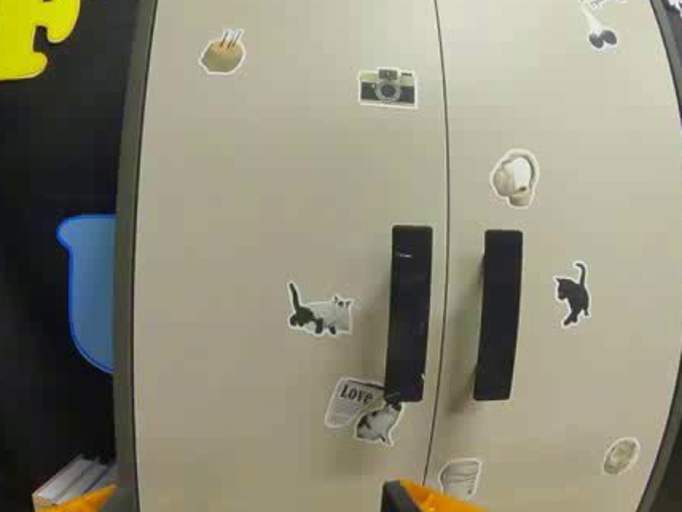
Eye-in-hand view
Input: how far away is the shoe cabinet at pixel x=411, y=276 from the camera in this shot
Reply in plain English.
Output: About 36 cm.
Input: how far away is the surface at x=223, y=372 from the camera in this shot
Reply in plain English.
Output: About 39 cm.
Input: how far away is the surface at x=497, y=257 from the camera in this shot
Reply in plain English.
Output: About 36 cm.
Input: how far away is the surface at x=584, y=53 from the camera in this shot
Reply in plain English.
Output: About 41 cm.
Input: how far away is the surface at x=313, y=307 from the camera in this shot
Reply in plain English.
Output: About 40 cm.
